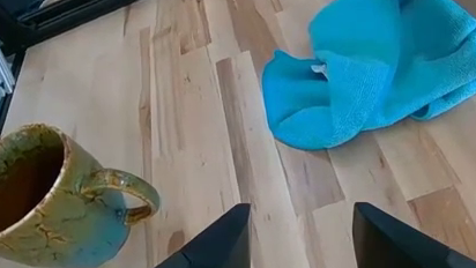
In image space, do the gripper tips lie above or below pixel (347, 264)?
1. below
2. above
2. above
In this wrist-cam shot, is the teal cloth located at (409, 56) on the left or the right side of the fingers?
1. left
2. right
2. right
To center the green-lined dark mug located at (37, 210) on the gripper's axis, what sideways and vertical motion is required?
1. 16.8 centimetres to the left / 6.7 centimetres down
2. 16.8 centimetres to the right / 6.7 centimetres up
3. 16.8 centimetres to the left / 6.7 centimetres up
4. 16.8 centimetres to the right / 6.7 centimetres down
1. 16.8 centimetres to the left / 6.7 centimetres down
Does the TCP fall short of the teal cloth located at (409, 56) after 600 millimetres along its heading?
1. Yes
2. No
2. No
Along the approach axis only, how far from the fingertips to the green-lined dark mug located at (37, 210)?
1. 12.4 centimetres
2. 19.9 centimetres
1. 12.4 centimetres
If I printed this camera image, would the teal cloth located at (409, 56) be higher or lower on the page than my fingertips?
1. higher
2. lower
1. higher
